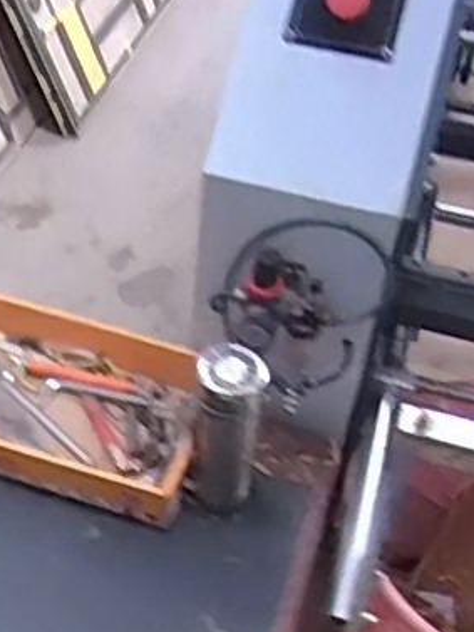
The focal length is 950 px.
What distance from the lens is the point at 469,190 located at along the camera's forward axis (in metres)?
2.009

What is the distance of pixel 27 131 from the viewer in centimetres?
216.3

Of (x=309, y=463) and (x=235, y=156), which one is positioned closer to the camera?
(x=235, y=156)

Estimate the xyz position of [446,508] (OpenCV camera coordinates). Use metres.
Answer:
(0.314, 0.289, 1.442)

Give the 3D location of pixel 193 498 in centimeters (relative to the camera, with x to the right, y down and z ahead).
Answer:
(-4.9, 20.6, 107.8)

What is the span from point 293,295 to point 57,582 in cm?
42.5

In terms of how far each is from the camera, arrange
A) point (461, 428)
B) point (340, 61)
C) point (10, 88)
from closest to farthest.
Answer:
point (461, 428)
point (340, 61)
point (10, 88)

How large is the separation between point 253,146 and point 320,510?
0.416 m

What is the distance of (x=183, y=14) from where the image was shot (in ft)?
7.712

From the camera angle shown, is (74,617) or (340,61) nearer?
(340,61)

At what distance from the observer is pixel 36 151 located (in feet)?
7.099

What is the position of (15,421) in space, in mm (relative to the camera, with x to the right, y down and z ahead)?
(-256, 122, 1100)

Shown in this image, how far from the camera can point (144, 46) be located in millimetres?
2312

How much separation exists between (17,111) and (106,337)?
108.0 cm

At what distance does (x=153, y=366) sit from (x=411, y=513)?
512mm

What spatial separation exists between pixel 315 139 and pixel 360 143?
45 mm

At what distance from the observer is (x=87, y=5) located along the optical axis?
6.965 ft

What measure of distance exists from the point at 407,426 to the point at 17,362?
0.566 m

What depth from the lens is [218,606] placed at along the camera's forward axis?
1081 mm

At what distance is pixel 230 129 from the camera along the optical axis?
3.168 ft

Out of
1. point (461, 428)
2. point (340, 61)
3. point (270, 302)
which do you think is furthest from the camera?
point (270, 302)

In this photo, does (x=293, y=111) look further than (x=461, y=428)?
Yes

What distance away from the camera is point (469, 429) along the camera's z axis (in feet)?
2.643
